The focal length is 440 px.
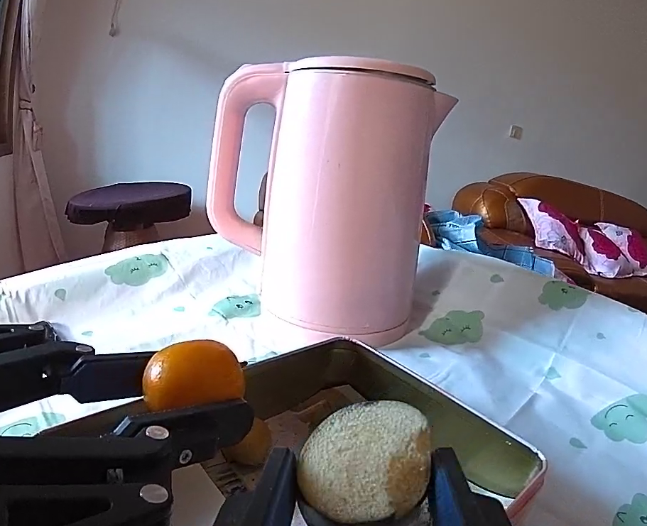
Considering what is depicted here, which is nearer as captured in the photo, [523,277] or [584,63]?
[523,277]

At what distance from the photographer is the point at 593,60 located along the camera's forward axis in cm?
259.4

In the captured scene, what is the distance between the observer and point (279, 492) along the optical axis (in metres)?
0.090

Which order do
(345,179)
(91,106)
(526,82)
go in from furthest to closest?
(526,82) → (91,106) → (345,179)

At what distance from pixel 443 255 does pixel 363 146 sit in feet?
0.625

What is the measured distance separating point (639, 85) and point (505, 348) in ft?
12.360

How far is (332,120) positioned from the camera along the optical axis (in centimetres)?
30.8

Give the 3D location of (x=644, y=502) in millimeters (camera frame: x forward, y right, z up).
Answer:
(185, 200, -139)

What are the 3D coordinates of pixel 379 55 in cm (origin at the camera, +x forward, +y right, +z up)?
(233.5, 29.6, 122.7)

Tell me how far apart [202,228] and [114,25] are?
1.305 metres

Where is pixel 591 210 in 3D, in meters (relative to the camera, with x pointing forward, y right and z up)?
(2.608, 1.822, 0.443)

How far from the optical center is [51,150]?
2.045 meters

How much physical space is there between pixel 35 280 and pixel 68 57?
7.385ft

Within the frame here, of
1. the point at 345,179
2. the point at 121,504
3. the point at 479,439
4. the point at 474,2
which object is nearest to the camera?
the point at 121,504

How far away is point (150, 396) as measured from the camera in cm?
14.4

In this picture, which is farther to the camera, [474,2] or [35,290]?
[474,2]

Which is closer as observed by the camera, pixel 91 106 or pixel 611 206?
pixel 91 106

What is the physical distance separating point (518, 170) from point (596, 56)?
1.232m

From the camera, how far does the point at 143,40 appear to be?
2.010 m

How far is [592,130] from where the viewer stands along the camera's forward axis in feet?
9.085

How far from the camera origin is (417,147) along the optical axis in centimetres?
32.4

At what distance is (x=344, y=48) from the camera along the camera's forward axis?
7.492 ft

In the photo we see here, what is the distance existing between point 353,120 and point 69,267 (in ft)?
1.020
